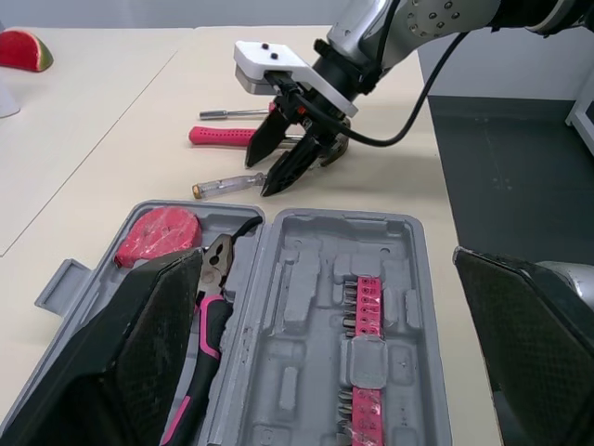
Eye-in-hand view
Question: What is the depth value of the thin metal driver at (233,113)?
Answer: Roughly 43.5 cm.

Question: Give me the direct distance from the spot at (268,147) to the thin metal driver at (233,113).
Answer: approx 10.4 cm

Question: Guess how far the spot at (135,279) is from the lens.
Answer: It's roughly 7.3 cm from the lens.

